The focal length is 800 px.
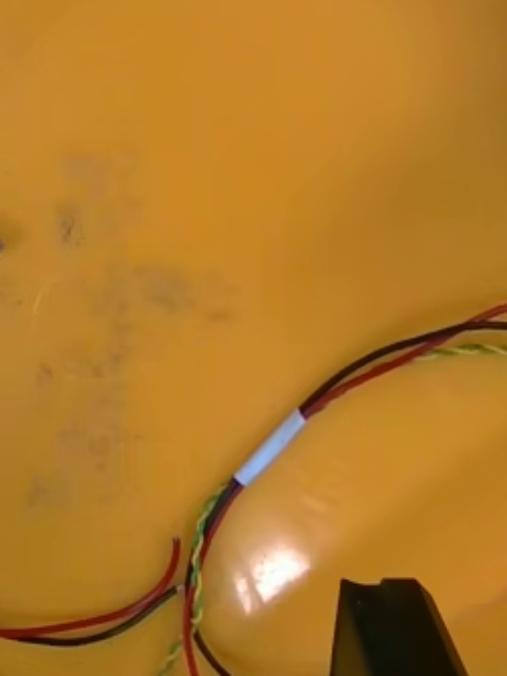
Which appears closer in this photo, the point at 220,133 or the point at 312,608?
the point at 220,133

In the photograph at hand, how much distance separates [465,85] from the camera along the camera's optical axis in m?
0.178

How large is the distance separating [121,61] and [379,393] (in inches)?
4.04

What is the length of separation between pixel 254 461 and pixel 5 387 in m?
0.065

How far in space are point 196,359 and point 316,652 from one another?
95 mm

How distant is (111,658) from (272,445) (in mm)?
81

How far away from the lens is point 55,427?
0.661ft

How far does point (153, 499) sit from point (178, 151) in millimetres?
91

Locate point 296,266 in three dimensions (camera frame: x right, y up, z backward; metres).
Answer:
(0.010, 0.017, -0.191)

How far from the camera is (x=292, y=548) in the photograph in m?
0.222

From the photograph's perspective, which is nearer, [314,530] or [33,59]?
[33,59]

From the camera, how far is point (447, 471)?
8.55 inches

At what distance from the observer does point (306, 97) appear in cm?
17.5

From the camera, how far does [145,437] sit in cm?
20.5

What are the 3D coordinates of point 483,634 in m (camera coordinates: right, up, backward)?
(0.061, -0.078, -0.234)

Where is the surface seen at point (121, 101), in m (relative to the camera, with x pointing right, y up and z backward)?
(-0.029, 0.053, -0.171)

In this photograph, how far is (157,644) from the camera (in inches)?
9.10

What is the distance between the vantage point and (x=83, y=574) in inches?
8.65

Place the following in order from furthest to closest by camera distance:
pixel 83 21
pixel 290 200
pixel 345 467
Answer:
pixel 345 467 → pixel 290 200 → pixel 83 21

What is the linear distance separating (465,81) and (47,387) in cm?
12.2

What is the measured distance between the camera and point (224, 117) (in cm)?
17.5

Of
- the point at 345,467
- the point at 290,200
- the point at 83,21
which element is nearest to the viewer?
the point at 83,21
